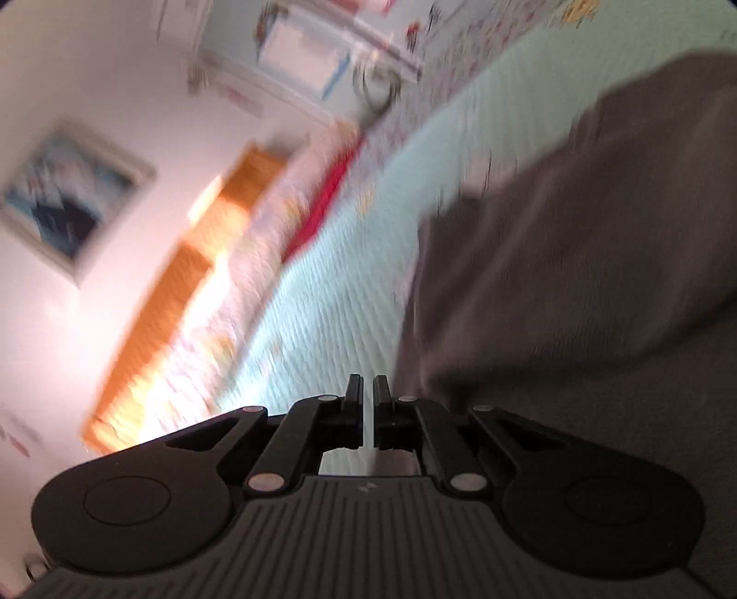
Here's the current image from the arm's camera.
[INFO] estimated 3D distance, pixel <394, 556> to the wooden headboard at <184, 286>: 149.7 centimetres
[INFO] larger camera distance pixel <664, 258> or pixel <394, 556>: pixel <664, 258>
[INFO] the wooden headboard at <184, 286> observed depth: 131.0 centimetres
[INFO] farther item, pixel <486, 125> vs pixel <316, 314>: pixel <316, 314>
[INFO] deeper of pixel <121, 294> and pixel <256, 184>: pixel <256, 184>
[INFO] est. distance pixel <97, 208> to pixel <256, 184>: 88.9 centimetres
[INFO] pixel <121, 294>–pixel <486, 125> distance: 162.5 centimetres
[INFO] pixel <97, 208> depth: 132.9 centimetres
